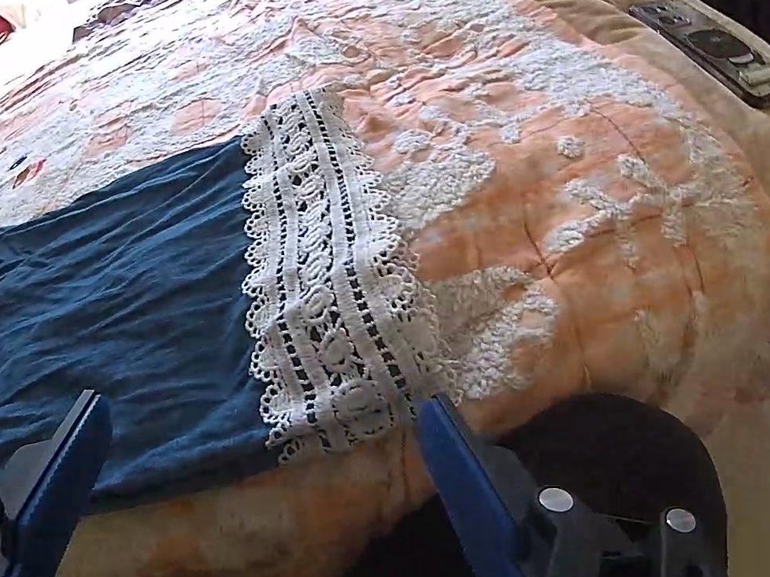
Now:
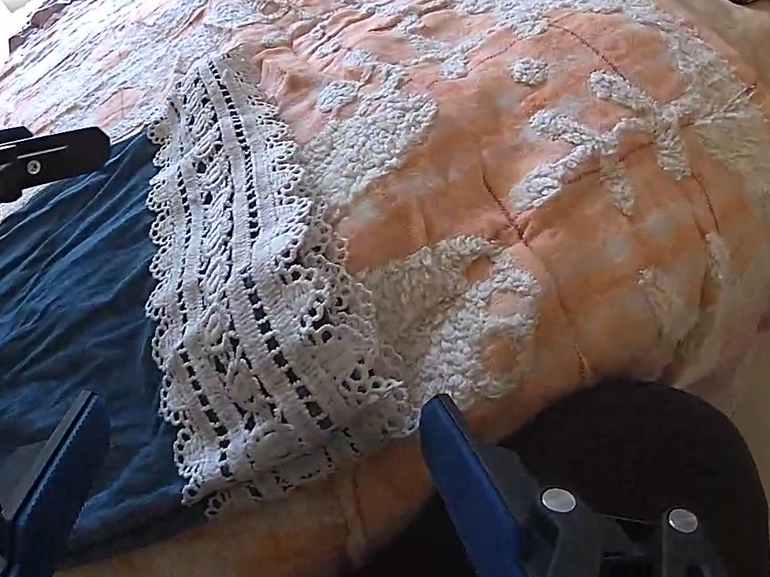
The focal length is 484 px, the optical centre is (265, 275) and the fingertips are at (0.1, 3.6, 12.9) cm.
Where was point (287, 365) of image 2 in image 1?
[378, 335]
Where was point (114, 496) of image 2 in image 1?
[194, 440]
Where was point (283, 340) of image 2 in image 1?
[377, 316]
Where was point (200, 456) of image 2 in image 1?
[286, 407]
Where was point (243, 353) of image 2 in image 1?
[342, 323]
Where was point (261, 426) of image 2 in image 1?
[348, 382]
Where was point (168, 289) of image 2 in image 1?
[266, 273]
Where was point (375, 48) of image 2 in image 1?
[446, 106]
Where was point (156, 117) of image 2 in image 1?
[248, 131]
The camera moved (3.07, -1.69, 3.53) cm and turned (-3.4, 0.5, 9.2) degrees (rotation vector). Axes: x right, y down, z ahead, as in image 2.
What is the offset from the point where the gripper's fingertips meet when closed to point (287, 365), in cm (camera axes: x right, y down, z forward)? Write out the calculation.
Same point in image 1: (378, 335)
Lens distortion: small
With the camera's turn undone = (378, 335) rotated by (3.4, -0.5, -9.2) degrees = (379, 288)
Shift in x = 379 - 287 = 92 px
Pixels from centre = 379 - 265 = 114 px
Depth = (focal length * move right - pixels from centre * move ahead) / shift = (484 * 3.07 - 114 * 3.53) / 92 = (1485.88 - 402.42) / 92 = 1083.46 / 92 = 11.8 cm
Right of the camera = (x - centre x) * depth / focal length = (287 - 265) * 11.8 / 484 = 0.5 cm
Down from the camera = (y - centre y) * depth / focal length = (365 - 275) * 11.8 / 484 = 2.2 cm
Offset = (right, down, depth) - fingertips = (0.5, 2.2, 11.8) - (0.1, 3.6, 12.9) = (0.4, -1.4, -1.1) cm
Between the fingers? maybe
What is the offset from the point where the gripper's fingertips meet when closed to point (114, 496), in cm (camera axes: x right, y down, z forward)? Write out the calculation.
Same point in image 1: (194, 440)
Lens distortion: too large to triangulate
Depth ≈ 14.0 cm
Right of the camera ≈ -4.9 cm
Down from the camera ≈ 7.2 cm
Offset = (right, down, depth) - fingertips = (-4.9, 7.2, 14.0) - (0.1, 3.6, 12.9) = (-5.0, 3.6, 1.1) cm
Between the fingers? no
